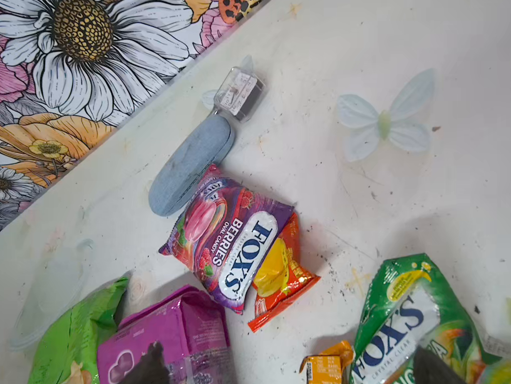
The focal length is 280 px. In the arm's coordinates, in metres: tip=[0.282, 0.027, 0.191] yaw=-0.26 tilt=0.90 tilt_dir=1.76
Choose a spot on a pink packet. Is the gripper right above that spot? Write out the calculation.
Pink packet: at (184, 322)
Going straight down, the gripper lands at: (375, 330)
Offset right in the picture ~ -0.179 m
Offset up in the picture ~ 0.004 m
Picture right, in the arm's axes = (cos(yaw), sin(yaw)) = (cos(-0.26), sin(-0.26)) = (0.966, -0.257)
Picture up, in the arm's axes = (-sin(yaw), cos(yaw)) = (0.257, 0.966)
Move = offset right * picture right + offset up * picture up = -0.179 * (0.966, -0.257) + 0.004 * (0.257, 0.966) = (-0.172, 0.050) m
New position = tip + move = (0.282, 0.027) + (-0.172, 0.050) = (0.110, 0.077) m
Distance to move = sqrt((-0.172)**2 + 0.050**2) = 0.179 m
Lined up (within 0.02 m)? 0.179 >= 0.02, so no
